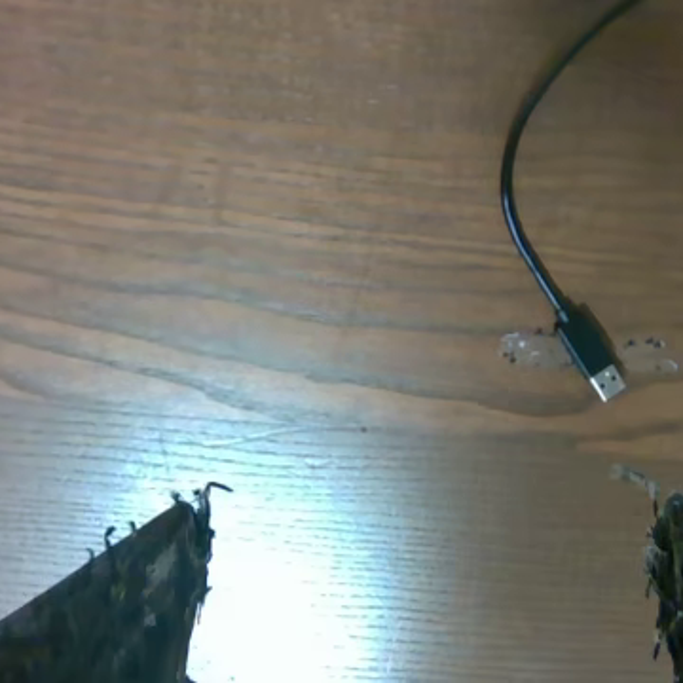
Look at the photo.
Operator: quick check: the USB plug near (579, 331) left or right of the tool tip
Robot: Right.
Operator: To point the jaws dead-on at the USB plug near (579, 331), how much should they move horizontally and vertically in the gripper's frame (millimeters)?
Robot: Right: 73 millimeters; down: 38 millimeters.
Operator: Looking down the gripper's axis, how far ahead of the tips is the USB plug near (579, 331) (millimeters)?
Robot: 176 millimeters.
